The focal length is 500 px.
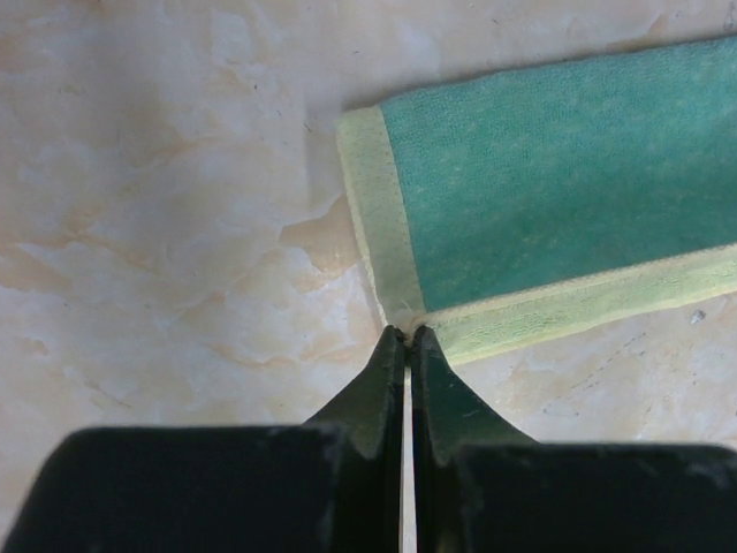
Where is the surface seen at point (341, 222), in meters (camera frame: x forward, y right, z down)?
(0.200, -0.010, -0.021)

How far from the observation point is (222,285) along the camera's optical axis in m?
0.202

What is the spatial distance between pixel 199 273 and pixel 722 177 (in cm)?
23.3

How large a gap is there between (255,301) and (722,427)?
0.292 metres

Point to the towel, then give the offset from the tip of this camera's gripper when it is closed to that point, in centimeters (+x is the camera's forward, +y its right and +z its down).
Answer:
[628,161], offset (5.6, 9.9, -6.9)

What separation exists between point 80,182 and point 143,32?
0.056 meters

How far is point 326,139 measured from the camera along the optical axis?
0.187 m

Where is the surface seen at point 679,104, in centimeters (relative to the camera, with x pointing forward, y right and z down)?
(19.8, 13.1, -7.3)

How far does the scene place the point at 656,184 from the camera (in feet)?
0.693

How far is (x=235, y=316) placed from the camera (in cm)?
20.8

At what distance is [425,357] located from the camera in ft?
0.379

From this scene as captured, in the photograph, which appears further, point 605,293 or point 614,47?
point 605,293

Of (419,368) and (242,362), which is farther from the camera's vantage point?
(242,362)

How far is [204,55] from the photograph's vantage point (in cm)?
17.1

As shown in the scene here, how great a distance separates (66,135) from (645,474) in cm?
19.6

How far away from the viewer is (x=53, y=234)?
0.609ft

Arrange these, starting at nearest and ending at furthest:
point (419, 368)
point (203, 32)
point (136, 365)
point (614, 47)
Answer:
1. point (419, 368)
2. point (203, 32)
3. point (614, 47)
4. point (136, 365)

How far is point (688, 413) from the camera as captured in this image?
279 millimetres
